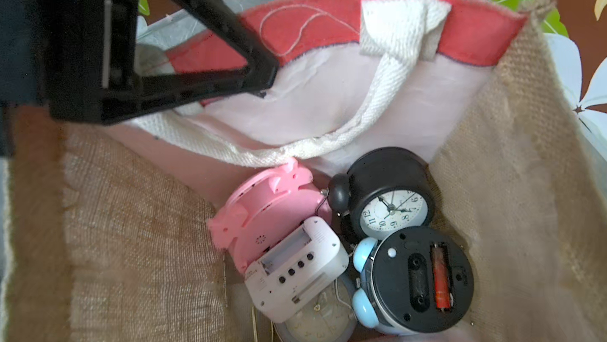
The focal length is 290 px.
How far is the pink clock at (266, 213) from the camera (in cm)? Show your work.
Actual size ≈ 9.5 cm
Edge pixels: (215, 244), (314, 185)
Size in pixels = √((314 − 215)² + (244 − 185)²) = 115 px
Distance = focal length × actual size ÷ size in pixels = 290 × 9.5 ÷ 115 = 24.0 cm
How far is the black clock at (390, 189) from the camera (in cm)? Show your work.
Actual size ≈ 8.9 cm
Edge pixels: (333, 209), (426, 178)
Size in pixels = √((426 − 333)² + (209 − 178)²) = 98 px
Distance = focal length × actual size ÷ size in pixels = 290 × 8.9 ÷ 98 = 26.3 cm
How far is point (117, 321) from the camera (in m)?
0.15
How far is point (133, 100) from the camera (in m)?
0.11
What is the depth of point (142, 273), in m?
0.19
